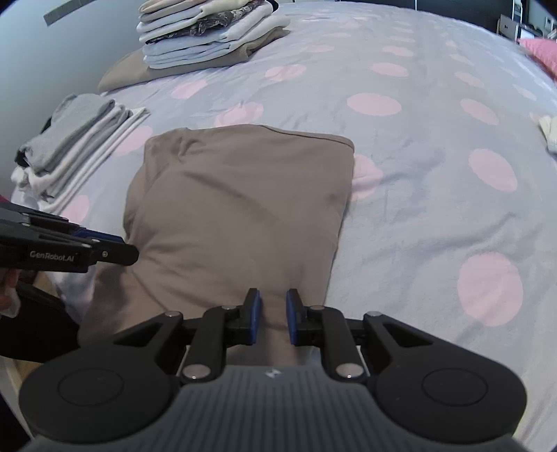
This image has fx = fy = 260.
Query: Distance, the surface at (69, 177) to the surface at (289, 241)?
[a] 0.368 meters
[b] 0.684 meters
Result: [a]
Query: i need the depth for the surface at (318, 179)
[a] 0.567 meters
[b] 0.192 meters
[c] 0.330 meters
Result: [b]
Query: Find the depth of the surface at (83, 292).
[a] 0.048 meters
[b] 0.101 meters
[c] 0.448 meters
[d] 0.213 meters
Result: [d]
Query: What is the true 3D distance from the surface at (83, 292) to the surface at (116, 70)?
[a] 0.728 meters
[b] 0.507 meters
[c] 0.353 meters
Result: [a]
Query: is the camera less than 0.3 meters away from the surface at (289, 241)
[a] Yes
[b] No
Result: [a]
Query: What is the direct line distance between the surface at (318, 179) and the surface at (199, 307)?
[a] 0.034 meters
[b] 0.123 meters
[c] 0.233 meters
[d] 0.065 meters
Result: [b]
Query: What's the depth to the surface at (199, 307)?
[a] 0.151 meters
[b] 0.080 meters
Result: [a]
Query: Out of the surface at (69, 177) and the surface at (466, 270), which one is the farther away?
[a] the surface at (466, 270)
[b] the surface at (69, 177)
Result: [b]
